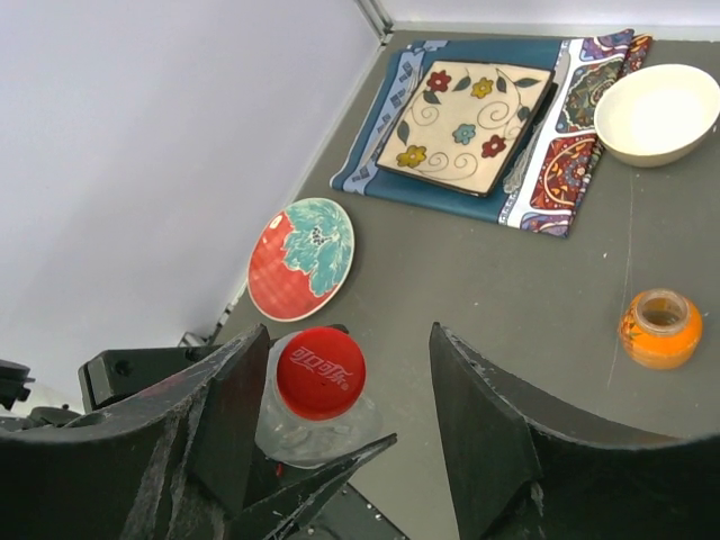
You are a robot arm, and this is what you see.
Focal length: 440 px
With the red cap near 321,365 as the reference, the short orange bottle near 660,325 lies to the right in the picture.
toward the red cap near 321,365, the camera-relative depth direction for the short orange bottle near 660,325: closer
